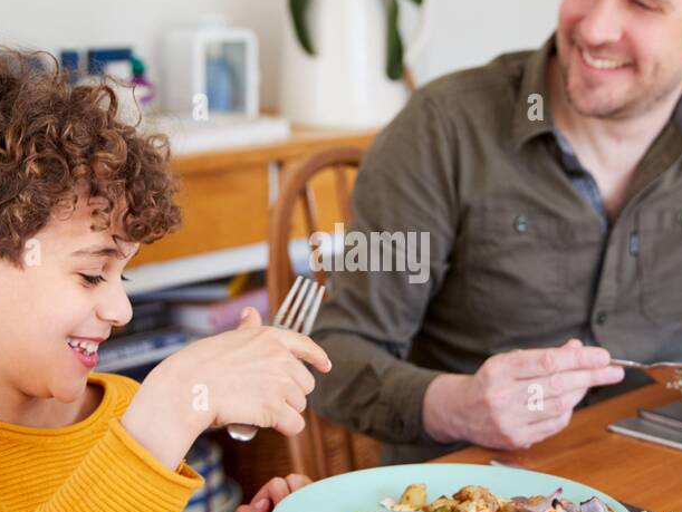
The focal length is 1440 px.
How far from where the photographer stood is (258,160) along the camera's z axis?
8.80 feet

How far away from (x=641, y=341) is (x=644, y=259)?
0.37 feet

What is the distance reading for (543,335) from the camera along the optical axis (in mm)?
1848

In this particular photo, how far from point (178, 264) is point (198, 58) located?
49 centimetres

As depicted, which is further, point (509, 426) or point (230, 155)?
point (230, 155)

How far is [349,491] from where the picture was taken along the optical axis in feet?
4.00

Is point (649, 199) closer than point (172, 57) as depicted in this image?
Yes

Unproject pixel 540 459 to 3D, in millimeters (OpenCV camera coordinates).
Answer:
(193, 196, 1379)

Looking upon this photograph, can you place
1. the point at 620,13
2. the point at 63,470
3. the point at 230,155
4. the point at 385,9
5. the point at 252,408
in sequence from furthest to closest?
the point at 385,9
the point at 230,155
the point at 620,13
the point at 63,470
the point at 252,408

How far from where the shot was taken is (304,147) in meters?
2.75

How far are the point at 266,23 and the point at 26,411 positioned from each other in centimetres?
217

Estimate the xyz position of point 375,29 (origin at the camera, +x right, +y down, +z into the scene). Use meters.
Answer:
(0.07, -0.48, 3.07)

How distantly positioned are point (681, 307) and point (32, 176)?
1.04m

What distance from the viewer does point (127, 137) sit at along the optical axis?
1208 mm

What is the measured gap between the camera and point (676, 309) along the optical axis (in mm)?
1891

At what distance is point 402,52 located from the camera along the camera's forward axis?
10.2 feet

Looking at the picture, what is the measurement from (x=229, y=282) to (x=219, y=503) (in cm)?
43

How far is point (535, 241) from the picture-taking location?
182 cm

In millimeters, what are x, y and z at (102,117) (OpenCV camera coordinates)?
(-198, -115, 1205)

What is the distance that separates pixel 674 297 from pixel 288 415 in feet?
3.23

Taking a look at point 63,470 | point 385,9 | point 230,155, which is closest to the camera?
point 63,470

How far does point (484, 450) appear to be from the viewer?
54.6 inches
